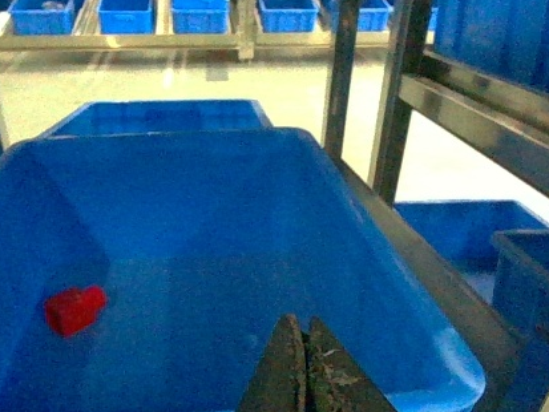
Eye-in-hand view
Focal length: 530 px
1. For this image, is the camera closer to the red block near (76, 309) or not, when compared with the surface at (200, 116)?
Yes
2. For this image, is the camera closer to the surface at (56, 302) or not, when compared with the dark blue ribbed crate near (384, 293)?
No
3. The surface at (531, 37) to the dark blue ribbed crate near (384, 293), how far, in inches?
It's about 22.5 in.
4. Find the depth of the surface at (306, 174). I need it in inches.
About 22.4 in from the camera.
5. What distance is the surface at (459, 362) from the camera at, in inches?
The depth is 10.2 in.
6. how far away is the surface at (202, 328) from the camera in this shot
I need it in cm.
Approximately 54.2 cm.
